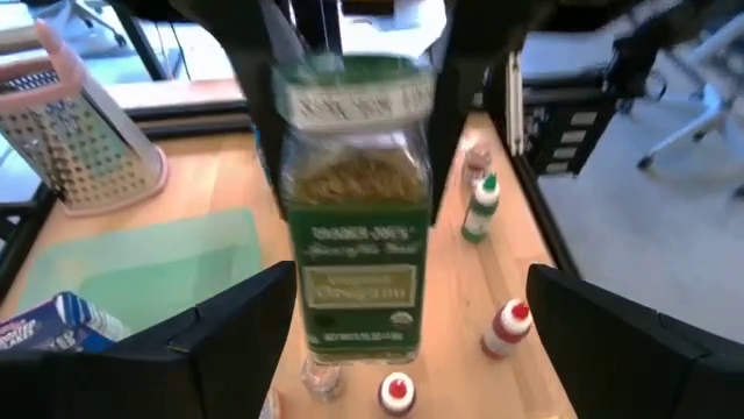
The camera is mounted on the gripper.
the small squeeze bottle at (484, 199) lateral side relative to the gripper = right
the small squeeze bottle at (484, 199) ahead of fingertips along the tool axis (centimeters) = 33.1
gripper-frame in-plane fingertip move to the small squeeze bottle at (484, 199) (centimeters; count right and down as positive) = 11.8, 8.3
